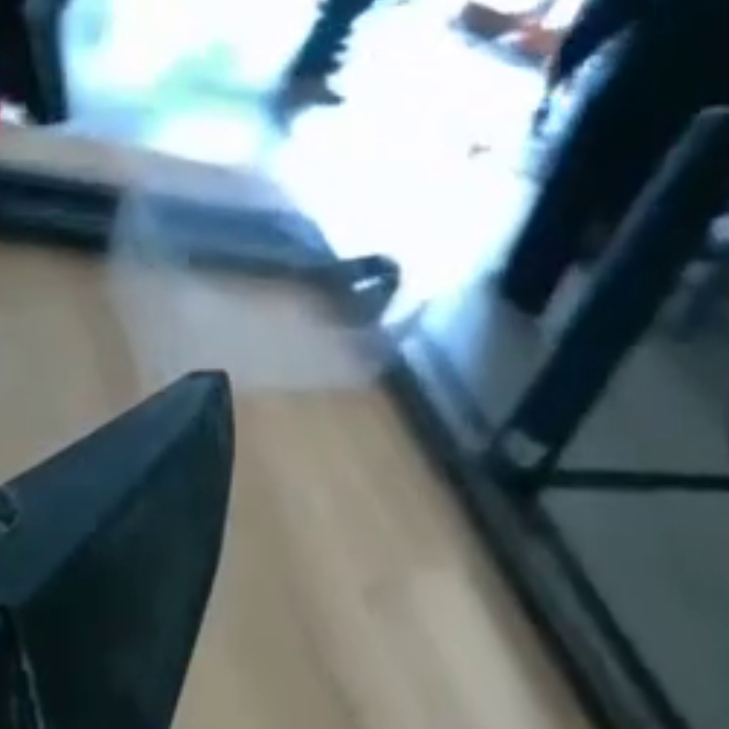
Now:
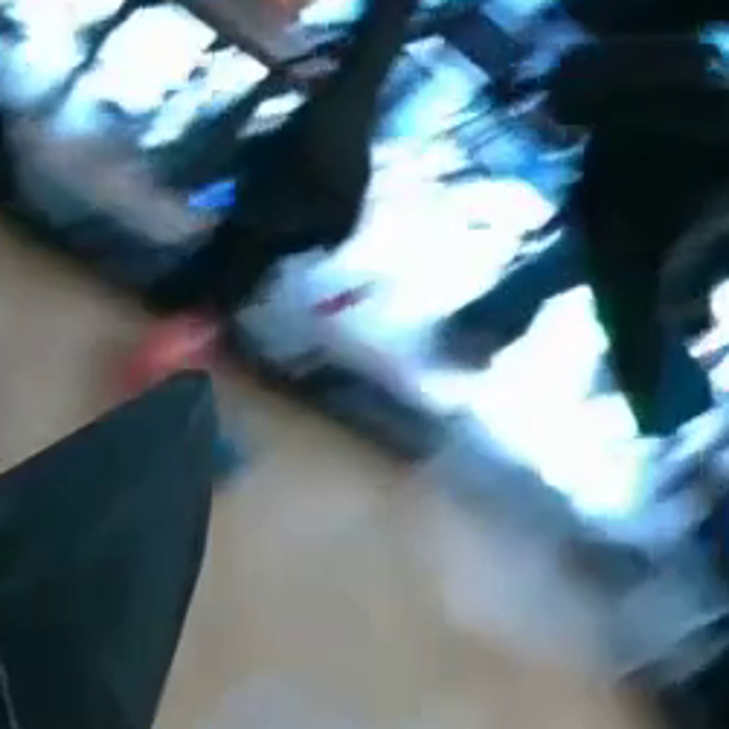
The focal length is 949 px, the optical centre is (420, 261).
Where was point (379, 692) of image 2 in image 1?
hidden
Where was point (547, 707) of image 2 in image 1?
[291, 434]
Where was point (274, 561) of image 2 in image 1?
out of view
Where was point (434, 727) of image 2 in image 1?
hidden
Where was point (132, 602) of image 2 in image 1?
on the gripper
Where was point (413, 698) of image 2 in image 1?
hidden
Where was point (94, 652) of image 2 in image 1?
on the gripper
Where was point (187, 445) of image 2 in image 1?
on the gripper
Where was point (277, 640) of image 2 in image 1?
out of view
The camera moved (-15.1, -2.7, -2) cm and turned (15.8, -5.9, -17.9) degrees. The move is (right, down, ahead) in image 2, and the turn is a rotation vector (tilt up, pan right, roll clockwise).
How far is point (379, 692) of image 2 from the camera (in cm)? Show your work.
In image 1: hidden, so can't triangulate
Depth ≈ 46.5 cm
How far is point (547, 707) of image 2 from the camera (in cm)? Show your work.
In image 1: (291, 434)
Lens distortion: small
With the camera's turn undone = (291, 434) rotated by (-15.8, 5.9, 17.9) degrees = (288, 680)
Shift in x = 288 - 547 = -259 px
Pixels from centre = 288 - 420 = -132 px
Depth = (focal length · move right - pixels from centre · move ahead) / shift = (949 · (-15.1) - (-132) · (-2)) / (-259) = (-14329.9 - 264) / (-259) = -14593.9 / (-259) = 56.3 cm
